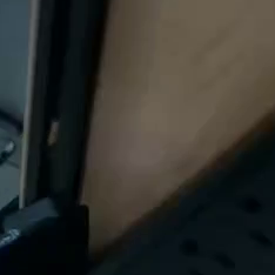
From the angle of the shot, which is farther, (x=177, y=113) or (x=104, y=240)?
(x=104, y=240)

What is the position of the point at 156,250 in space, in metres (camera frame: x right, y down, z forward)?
(0.009, 0.050, 0.164)

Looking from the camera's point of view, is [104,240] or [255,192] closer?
[255,192]

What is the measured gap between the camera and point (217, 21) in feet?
0.44

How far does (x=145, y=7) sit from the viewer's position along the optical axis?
0.14 m

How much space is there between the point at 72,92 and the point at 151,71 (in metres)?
0.03

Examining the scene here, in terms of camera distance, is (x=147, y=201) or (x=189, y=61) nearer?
(x=189, y=61)

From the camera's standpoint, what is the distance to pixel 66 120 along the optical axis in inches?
6.41

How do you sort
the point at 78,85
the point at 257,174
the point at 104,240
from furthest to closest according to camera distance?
the point at 104,240 > the point at 78,85 > the point at 257,174

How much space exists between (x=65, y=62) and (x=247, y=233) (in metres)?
0.10

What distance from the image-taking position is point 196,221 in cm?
15.0

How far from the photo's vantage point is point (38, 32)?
15.5 centimetres

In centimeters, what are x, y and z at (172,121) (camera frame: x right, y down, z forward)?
(1.4, -0.6, 15.3)

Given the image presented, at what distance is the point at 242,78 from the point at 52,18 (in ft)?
0.25

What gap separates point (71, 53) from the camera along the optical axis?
0.496 feet

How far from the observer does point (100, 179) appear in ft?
0.57

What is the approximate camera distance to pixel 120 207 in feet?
0.58

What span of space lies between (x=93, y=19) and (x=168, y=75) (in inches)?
1.37

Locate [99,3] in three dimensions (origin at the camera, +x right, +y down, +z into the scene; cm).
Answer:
(-1.4, -4.9, 14.4)

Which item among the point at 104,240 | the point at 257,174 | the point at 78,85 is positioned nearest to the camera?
the point at 257,174

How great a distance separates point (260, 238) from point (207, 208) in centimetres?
2.3

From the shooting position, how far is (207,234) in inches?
5.91
